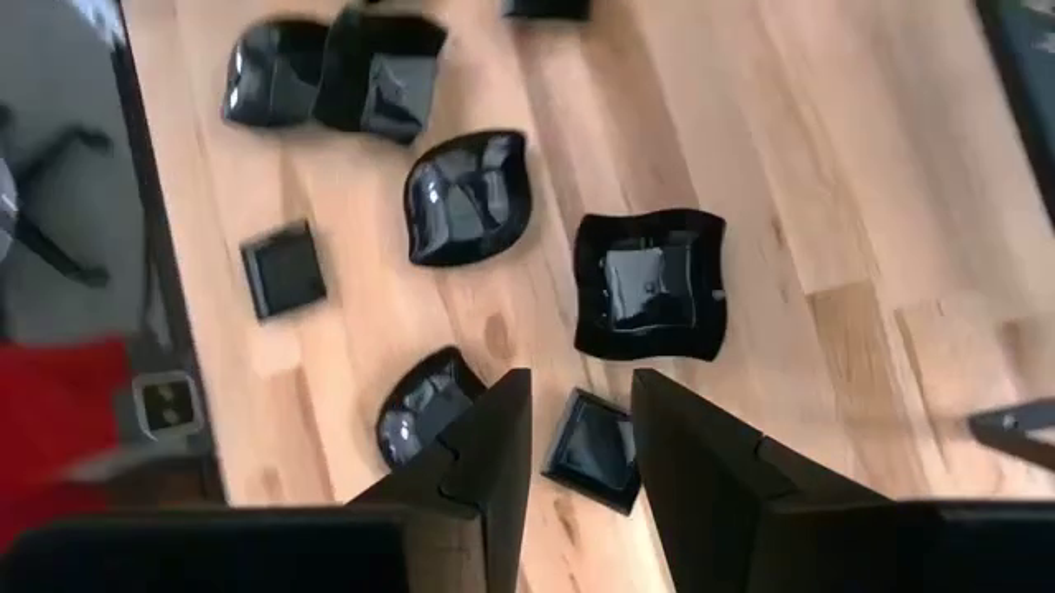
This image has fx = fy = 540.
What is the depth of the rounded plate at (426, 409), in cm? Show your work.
True size ≈ 8.3 cm
Opposite edges: (378, 445), (466, 365)
Size in the image = √((466 - 378)² + (445 - 365)²) = 119 px
Depth = focal length · true size / size in the image = 540 · 8.3 / 119 = 37.7 cm
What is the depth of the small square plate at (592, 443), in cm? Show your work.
True size ≈ 6.0 cm
Opposite edges: (581, 492), (621, 410)
Size in the image = √((621 - 581)² + (492 - 410)²) = 91 px
Depth = focal length · true size / size in the image = 540 · 6.0 / 91 = 35.6 cm
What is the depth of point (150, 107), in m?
0.448
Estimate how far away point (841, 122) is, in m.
0.325
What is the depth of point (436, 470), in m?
0.065
